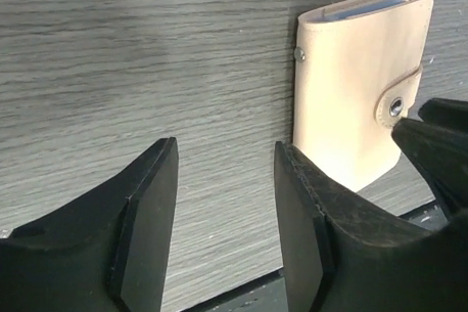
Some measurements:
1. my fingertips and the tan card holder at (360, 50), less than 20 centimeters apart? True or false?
true
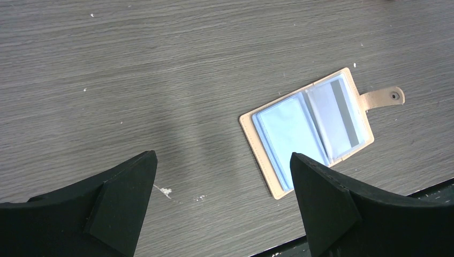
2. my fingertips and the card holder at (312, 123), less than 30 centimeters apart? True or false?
true
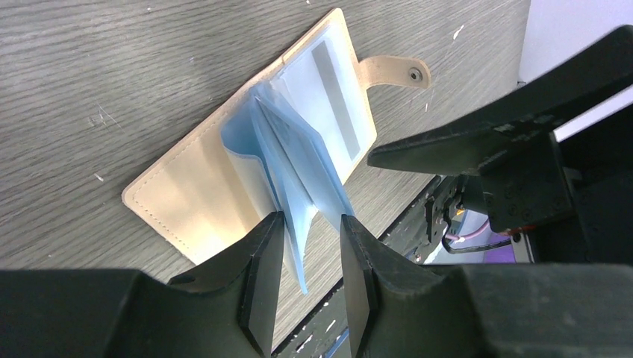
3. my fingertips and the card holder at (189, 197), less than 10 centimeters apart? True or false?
true
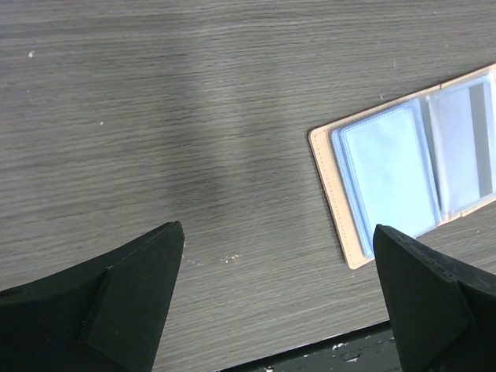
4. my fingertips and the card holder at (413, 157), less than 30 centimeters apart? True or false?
true
